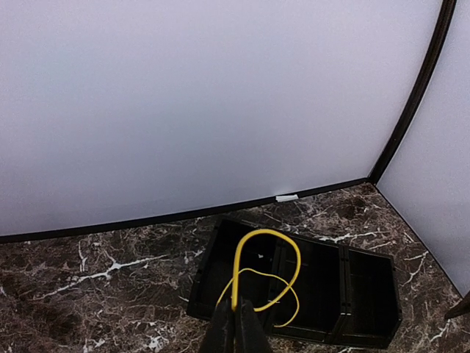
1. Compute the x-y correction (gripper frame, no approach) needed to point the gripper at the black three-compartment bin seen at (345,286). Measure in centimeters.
Right: 19.0 centimeters, then down: 22.4 centimeters.
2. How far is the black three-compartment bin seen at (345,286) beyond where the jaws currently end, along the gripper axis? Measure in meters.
0.195 meters.
